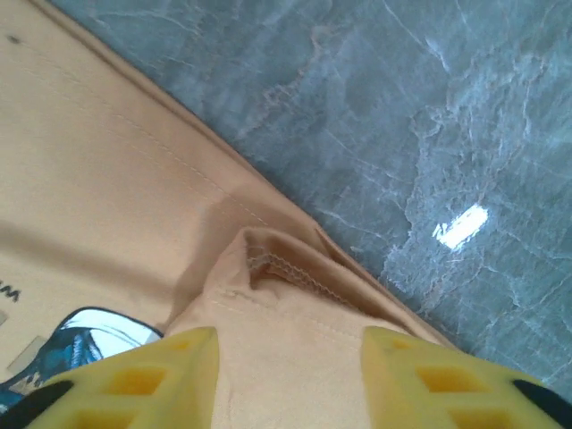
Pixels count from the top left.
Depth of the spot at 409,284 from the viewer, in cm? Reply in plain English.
The spot at 409,284 sits about 13.5 cm away.
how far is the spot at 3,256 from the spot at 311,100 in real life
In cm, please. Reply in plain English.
I get 12.5 cm.
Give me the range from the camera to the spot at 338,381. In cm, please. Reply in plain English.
14.3 cm, roughly.
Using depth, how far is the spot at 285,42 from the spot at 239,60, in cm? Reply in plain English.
Roughly 1.6 cm in a straight line.
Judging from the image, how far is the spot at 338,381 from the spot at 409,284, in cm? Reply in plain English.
roughly 5.0 cm
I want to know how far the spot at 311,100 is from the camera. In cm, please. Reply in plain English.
Somewhere near 11.4 cm.
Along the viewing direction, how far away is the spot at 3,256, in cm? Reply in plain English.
12.8 cm or so.
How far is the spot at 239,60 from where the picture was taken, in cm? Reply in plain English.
The spot at 239,60 sits about 11.0 cm away.
